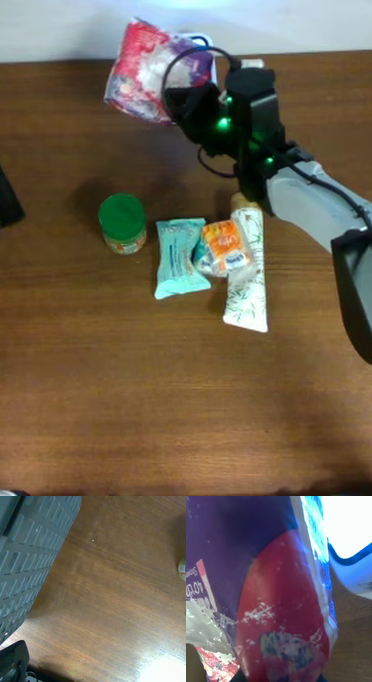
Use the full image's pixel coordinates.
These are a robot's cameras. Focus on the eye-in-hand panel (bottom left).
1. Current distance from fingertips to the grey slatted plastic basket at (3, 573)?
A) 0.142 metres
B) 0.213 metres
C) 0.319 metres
A)
